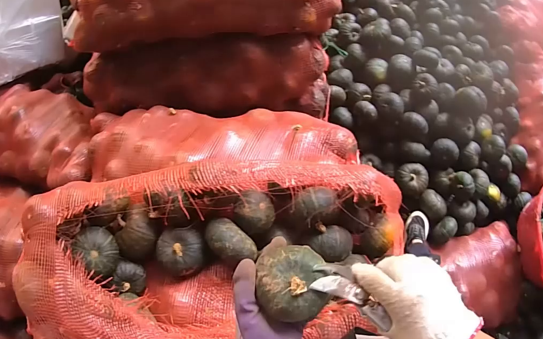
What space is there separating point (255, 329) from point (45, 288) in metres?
0.37

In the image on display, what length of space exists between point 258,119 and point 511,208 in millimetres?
1099

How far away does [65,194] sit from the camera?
520mm

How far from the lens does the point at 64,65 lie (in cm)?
140.8

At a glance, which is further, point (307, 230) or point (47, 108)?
point (47, 108)

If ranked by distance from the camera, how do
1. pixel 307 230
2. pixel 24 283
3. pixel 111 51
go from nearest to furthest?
pixel 24 283
pixel 307 230
pixel 111 51

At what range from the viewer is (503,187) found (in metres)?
1.09

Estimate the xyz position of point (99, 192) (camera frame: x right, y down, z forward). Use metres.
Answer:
(-0.309, 0.038, 0.538)

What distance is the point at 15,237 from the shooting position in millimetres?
647

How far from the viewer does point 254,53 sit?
0.83 meters

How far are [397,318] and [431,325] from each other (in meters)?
0.04

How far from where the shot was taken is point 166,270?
0.62 m

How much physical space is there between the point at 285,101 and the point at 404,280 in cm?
71.7

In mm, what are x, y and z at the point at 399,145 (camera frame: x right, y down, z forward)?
(474, -92, 1161)

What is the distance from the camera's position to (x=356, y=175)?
2.021 ft

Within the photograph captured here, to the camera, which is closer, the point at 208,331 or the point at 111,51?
the point at 208,331

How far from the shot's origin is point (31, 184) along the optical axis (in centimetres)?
88.3

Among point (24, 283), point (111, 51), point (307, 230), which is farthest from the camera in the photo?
point (111, 51)

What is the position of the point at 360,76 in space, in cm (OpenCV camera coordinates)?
(35.2, -36.5, 123.3)

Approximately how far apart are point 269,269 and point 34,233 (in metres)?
0.43

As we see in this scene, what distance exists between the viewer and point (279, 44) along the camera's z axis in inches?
32.93

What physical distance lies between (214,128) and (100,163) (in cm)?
31.2
